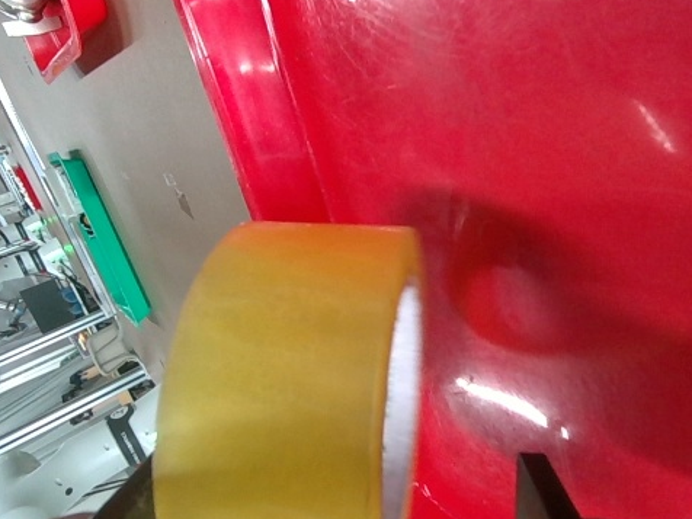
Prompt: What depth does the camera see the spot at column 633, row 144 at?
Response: 12.4 cm

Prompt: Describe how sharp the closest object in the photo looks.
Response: Slightly blurry

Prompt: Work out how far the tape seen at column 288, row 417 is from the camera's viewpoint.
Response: 12.0 cm

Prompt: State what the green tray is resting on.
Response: The green tray is on a grey tabletop.

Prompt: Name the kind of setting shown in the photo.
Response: A lab or workshop

